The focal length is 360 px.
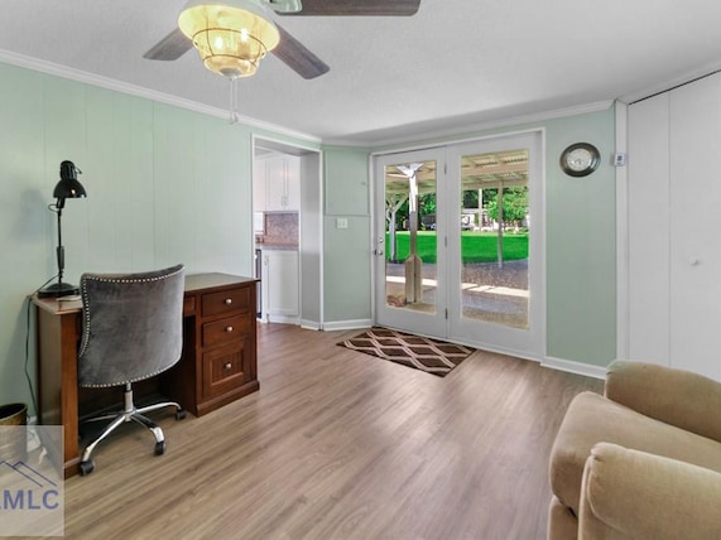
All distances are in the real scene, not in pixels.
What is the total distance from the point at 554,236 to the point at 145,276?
322cm

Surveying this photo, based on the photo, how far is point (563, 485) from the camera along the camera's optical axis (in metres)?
1.19

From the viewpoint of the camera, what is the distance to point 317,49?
2070 millimetres

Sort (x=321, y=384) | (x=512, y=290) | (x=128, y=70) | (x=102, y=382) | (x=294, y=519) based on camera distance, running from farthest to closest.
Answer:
(x=512, y=290)
(x=321, y=384)
(x=128, y=70)
(x=102, y=382)
(x=294, y=519)

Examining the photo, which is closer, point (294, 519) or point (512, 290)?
point (294, 519)

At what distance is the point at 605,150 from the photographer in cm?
301

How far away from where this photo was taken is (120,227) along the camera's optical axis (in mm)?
2574

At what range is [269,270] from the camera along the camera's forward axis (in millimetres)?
4894

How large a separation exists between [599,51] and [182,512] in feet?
10.7

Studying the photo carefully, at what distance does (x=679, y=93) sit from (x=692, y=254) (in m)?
1.11

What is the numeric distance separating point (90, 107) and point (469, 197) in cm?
326

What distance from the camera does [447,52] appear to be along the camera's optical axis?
211cm

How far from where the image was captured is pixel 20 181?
2.13m

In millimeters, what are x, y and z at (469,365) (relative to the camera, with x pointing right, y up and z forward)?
(995, -876, 3360)

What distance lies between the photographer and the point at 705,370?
249 cm

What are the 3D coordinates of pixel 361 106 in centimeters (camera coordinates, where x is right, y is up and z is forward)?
(1, 138, 307)

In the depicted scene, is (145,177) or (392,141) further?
(392,141)

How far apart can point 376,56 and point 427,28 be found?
0.38m

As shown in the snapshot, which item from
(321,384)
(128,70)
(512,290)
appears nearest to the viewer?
(128,70)

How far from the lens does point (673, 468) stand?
894mm

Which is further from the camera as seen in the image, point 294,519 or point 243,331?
point 243,331

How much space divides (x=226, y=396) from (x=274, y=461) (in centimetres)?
79

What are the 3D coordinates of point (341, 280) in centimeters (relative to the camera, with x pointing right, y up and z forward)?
(-24, -13, 449)
